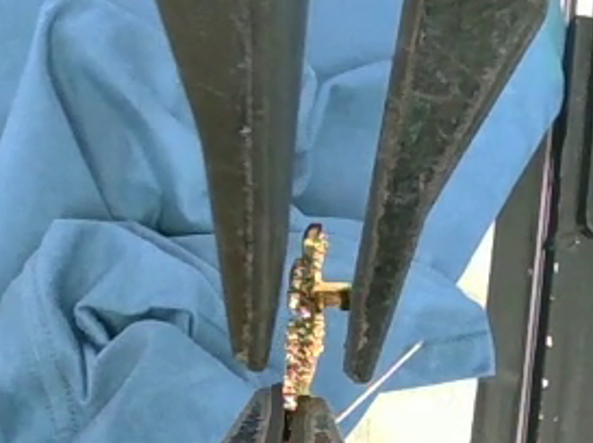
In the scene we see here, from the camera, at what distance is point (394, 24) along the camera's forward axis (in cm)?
42.0

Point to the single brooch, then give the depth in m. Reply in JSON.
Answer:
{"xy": [309, 305], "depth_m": 0.141}

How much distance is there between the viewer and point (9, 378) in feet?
0.836

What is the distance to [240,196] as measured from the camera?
0.394 ft

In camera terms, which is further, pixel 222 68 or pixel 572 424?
pixel 572 424

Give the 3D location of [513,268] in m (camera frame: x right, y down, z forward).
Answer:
(0.109, 0.024, 0.421)

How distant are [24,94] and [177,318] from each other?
96 millimetres

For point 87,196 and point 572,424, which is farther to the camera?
point 572,424

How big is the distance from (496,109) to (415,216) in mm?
321

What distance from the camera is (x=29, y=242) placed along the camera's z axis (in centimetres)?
28.5

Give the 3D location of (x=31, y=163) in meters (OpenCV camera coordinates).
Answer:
(-0.089, -0.019, 0.292)

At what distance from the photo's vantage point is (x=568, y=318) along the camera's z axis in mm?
415

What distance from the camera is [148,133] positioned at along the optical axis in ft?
1.011

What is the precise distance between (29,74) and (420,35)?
222mm

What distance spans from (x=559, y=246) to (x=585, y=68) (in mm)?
98

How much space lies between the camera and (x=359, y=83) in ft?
1.314

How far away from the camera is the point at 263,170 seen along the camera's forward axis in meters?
0.119

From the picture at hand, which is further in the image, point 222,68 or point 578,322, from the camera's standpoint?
point 578,322
